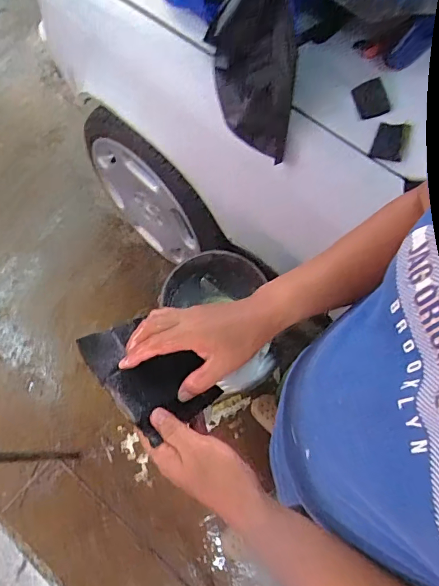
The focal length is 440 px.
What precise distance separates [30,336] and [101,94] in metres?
0.855

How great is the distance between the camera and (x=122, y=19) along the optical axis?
3.402 ft

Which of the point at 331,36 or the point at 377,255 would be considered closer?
the point at 377,255

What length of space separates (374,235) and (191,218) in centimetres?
69.0

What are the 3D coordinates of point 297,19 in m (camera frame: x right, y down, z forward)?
(0.152, -0.531, 0.851)

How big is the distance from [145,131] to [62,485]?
40.69 inches

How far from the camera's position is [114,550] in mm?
1269

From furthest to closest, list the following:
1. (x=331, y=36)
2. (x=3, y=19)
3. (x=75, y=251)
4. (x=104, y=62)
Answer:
(x=3, y=19)
(x=75, y=251)
(x=104, y=62)
(x=331, y=36)

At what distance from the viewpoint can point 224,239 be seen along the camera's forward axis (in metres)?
1.163

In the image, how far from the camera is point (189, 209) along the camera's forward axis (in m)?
1.130

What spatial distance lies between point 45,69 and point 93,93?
3.250 ft

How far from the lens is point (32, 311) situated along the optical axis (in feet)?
5.011

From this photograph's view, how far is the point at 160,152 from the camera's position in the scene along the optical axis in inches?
43.22

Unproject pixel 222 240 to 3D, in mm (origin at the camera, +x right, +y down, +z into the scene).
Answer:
(7, -139, 1163)

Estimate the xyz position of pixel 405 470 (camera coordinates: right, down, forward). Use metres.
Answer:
(0.134, 0.127, 0.315)

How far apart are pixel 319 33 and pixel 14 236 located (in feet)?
4.470

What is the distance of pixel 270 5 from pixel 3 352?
1.287 meters

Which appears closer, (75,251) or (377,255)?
(377,255)

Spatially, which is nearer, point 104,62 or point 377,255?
point 377,255

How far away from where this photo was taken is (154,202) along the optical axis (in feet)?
4.378

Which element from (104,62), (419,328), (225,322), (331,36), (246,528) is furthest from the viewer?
(104,62)

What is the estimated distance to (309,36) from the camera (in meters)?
0.892

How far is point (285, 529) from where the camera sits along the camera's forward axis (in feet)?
1.323
